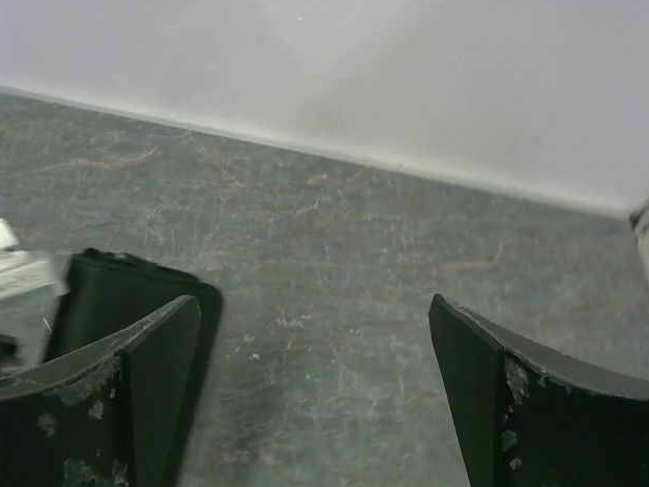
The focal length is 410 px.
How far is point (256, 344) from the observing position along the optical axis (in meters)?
0.477

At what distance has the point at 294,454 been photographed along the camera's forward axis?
41.2 cm

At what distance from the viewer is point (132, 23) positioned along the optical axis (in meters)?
0.595

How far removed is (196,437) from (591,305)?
519mm

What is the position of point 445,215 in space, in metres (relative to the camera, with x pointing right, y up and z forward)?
(0.182, 0.042, 0.619)

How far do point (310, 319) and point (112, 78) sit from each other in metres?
0.530

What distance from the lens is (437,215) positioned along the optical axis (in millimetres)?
618

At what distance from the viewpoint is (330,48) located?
0.566m

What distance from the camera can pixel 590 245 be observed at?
60.6 centimetres

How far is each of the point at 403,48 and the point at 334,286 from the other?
329mm

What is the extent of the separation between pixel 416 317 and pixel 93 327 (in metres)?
0.368

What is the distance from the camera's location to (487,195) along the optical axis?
2.135ft

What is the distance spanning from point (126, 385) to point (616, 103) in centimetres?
66.3

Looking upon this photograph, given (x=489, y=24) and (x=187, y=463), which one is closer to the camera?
(x=187, y=463)

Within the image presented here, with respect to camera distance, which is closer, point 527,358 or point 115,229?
point 527,358

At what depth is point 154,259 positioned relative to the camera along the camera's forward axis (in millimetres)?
535

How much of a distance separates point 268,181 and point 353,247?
0.567 feet

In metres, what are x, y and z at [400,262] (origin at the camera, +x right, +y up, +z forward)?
(0.104, -0.026, 0.562)

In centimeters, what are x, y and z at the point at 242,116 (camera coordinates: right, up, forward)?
(-13.7, 21.2, 68.4)

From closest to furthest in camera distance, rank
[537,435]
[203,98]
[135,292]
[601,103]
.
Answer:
[537,435], [135,292], [601,103], [203,98]

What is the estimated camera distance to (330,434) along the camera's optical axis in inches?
16.76

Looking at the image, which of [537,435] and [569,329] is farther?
[569,329]

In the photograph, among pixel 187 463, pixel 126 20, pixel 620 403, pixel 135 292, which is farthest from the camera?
pixel 126 20
